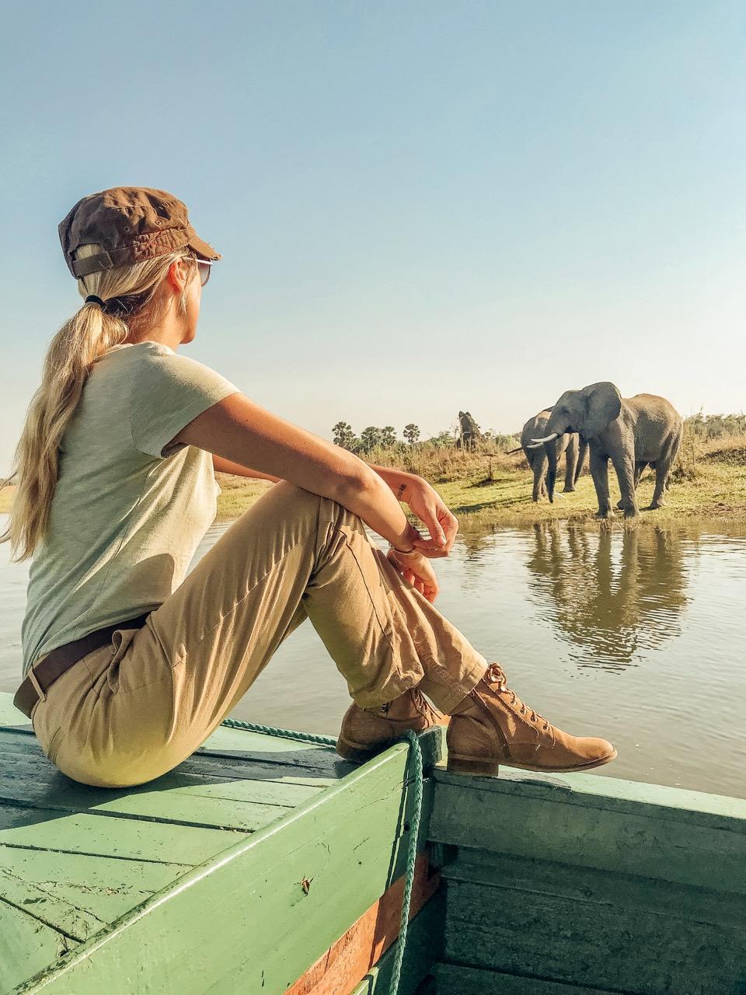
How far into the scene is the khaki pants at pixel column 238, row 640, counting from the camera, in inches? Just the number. 77.1
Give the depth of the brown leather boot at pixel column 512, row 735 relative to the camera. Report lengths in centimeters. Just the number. 211.4
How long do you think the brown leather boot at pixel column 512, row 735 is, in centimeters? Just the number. 26.7
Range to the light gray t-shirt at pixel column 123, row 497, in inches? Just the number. 78.5
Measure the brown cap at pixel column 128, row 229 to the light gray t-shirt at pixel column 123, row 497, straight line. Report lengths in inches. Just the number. 17.0
